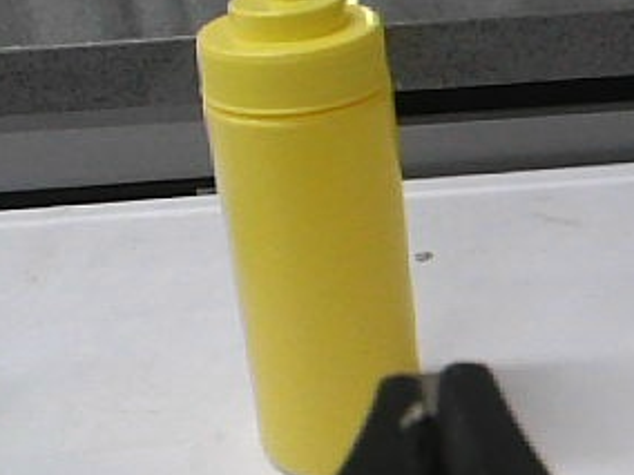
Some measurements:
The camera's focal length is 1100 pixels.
[request] For the point at column 373, row 237 and the point at column 202, row 362, which is farther from the camera?
[reply] the point at column 202, row 362
[request] distance from camera to the point at column 36, row 355? Write numbers in words.
[reply] fifty-one centimetres
[request] What distance separates the point at column 427, row 30 from the camera? Write numbers in words.
[reply] fifty-eight centimetres
[request] Along the viewing direction, how far away is the point at column 320, row 123? Write numbers in words.
[reply] thirty-four centimetres
[request] Please tell me the depth of the point at column 389, row 317 as seen from the camera. Write numbers in words.
[reply] thirty-nine centimetres
[request] From this vantage point, how far off is the point at column 492, row 355? Write numbers in words.
[reply] forty-six centimetres
